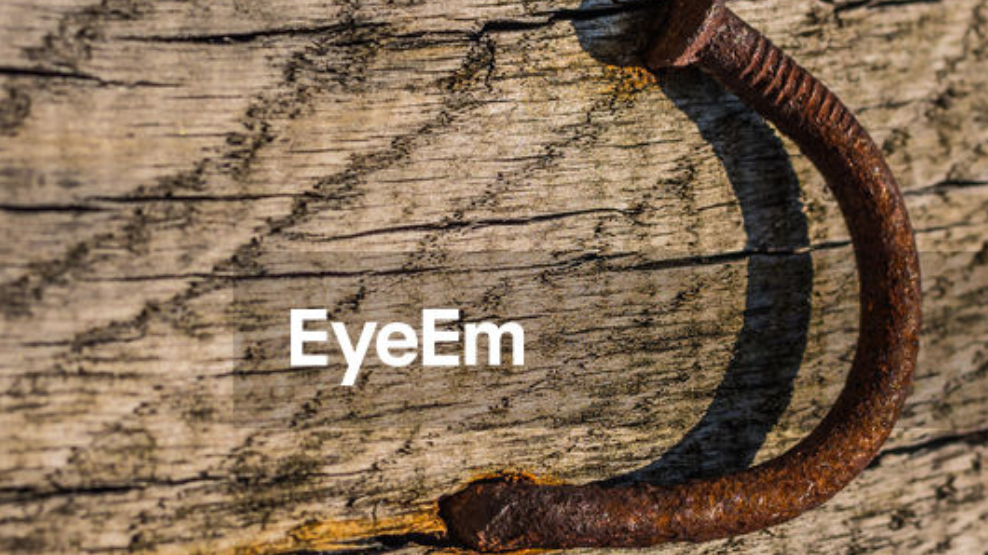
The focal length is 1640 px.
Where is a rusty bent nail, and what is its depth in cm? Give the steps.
Pixel: (875, 332)
Endpoints: (647, 546), (837, 97)
Apparent size = sqrt((837 - 647)**2 + (546 - 97)**2) = 488 px
True size ~ 4.4 cm
Depth = focal length * true size / apparent size = 1640 * 4.4 / 488 = 14.8 cm
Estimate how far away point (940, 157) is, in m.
0.165
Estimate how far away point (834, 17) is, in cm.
16.2
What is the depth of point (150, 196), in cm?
14.1
